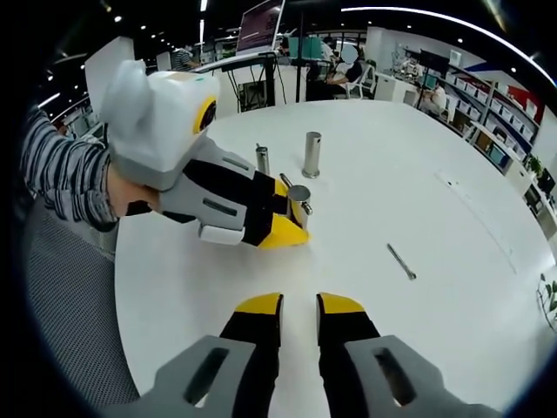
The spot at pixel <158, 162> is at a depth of 3.1 in.
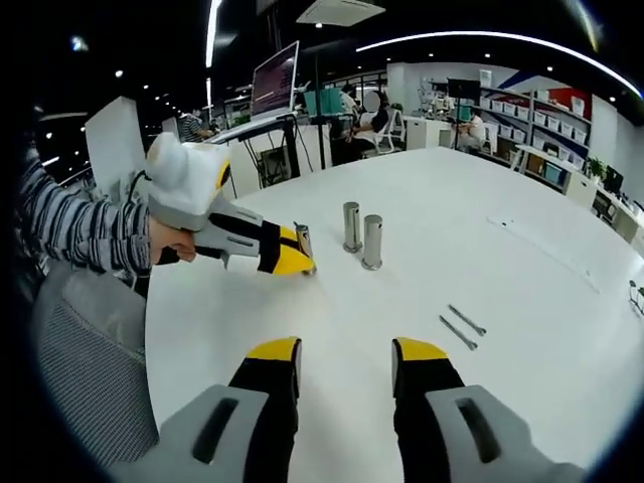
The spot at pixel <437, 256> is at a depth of 10.3 in.
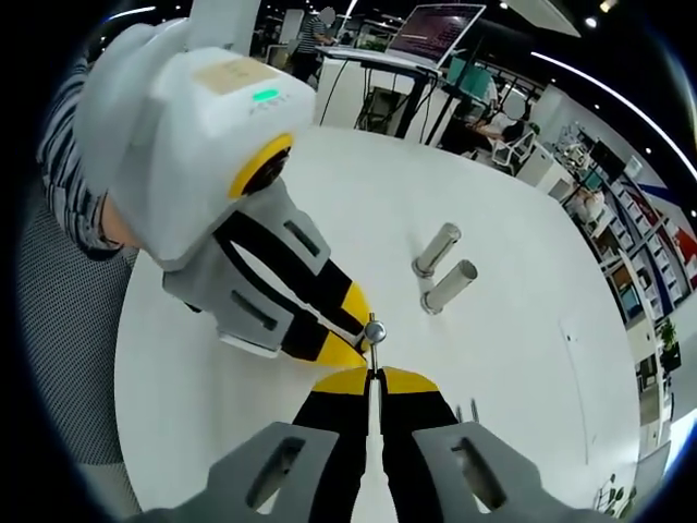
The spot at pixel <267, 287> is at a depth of 4.2 in.
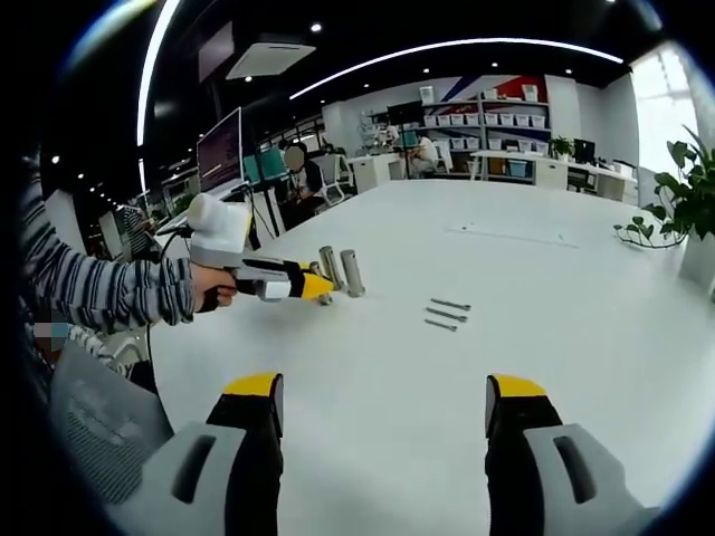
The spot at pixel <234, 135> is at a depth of 20.6 in.
